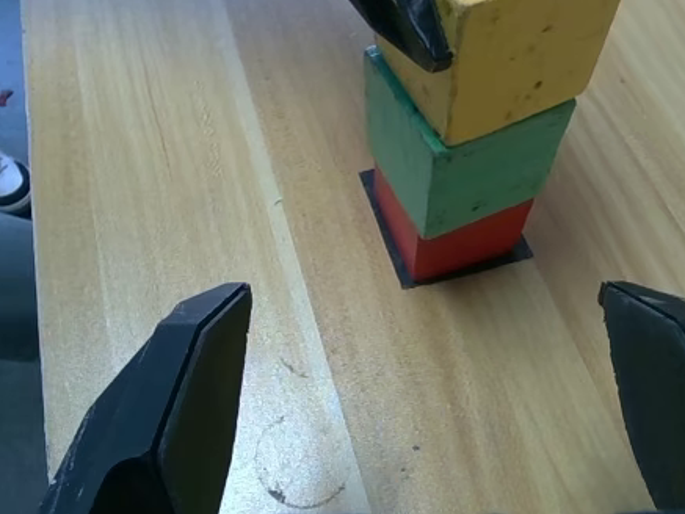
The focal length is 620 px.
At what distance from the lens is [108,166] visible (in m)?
0.239

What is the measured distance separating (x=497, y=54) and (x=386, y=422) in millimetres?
110

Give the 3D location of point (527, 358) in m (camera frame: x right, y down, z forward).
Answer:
(0.060, 0.033, 0.196)

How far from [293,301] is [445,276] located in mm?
53

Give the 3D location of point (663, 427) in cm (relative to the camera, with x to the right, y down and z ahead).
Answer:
(4.9, 2.6, 9.2)

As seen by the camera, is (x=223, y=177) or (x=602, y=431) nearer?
(x=602, y=431)

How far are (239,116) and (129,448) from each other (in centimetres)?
18.6

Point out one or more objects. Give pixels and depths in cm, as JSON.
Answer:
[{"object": "red block", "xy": [452, 238], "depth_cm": 19.7}, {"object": "yellow block", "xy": [514, 5], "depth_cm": 12.6}, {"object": "green block", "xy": [456, 165], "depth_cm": 16.2}]

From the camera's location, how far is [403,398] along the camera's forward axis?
0.191 meters

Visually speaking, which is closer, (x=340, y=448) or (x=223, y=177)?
(x=340, y=448)

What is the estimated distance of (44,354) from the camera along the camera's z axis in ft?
0.666

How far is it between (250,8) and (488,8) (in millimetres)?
186

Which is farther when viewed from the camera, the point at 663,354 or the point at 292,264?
the point at 292,264

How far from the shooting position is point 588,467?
0.582ft

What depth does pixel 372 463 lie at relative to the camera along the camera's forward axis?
18.1 centimetres

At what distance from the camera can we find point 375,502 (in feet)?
0.575

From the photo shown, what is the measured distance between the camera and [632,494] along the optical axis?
17.3 cm

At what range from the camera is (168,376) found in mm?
97
